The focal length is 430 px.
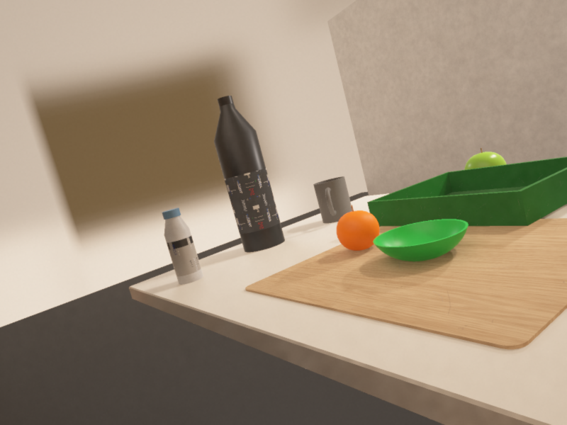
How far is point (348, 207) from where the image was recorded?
3.109 ft

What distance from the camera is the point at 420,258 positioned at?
1.659ft

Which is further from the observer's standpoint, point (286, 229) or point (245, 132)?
point (286, 229)

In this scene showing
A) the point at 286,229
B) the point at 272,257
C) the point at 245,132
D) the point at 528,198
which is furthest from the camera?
the point at 286,229

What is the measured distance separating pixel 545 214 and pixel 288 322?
383 mm

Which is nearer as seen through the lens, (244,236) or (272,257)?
(272,257)

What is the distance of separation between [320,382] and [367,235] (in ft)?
3.855

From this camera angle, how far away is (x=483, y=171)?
0.829 metres

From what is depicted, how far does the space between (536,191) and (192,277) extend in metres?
0.536

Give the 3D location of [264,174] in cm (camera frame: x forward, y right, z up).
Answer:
(85.1, -3.9, 7.6)

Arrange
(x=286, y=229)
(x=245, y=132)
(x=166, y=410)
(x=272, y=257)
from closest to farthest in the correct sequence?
1. (x=272, y=257)
2. (x=245, y=132)
3. (x=286, y=229)
4. (x=166, y=410)

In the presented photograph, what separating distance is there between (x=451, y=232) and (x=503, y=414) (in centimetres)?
34.1

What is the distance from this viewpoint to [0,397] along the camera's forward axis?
2.289m

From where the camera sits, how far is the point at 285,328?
43.2 centimetres

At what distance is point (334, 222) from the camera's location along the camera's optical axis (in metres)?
0.944

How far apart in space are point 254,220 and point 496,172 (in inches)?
18.56

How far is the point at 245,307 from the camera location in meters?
0.527

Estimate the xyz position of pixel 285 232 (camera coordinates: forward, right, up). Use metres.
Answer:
(0.976, 0.006, -0.046)

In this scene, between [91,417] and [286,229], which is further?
[91,417]

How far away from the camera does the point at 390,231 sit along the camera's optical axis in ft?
1.932

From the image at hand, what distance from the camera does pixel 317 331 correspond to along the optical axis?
40.5 centimetres

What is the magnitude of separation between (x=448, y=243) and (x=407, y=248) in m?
0.046

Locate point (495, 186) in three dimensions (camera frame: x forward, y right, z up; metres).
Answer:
(0.819, 0.406, 0.050)
